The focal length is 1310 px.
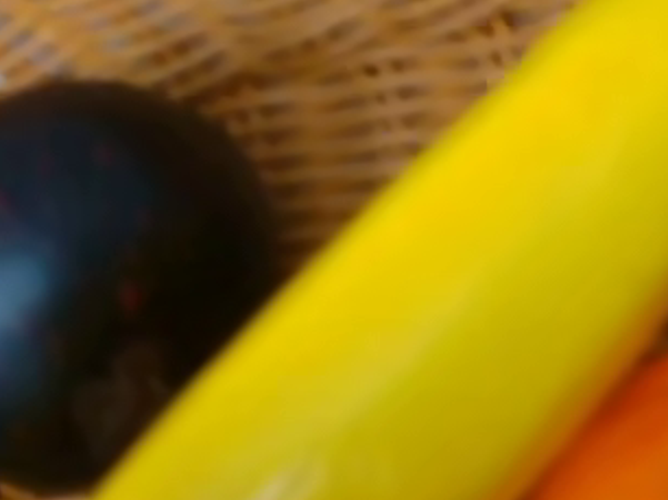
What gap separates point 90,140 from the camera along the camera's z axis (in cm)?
19.9

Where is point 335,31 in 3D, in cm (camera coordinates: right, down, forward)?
(0.0, -4.1, 24.7)

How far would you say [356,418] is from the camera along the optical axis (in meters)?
0.156

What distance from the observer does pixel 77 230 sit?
193 millimetres

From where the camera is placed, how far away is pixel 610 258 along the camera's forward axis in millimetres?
163

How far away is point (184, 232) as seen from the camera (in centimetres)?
20.0

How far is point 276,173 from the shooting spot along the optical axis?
254mm

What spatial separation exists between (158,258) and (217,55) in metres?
0.069

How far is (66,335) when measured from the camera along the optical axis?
0.627 ft

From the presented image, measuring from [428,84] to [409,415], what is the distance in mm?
102

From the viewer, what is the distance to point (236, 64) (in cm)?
25.5

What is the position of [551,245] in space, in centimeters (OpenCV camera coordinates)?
(2.7, -0.1, 16.1)

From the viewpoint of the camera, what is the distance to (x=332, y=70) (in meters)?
0.252

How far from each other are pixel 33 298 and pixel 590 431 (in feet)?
0.265

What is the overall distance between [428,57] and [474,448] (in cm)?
10.5

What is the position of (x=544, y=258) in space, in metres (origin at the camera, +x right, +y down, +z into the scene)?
(0.026, 0.001, 0.161)

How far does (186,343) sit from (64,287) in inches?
0.82
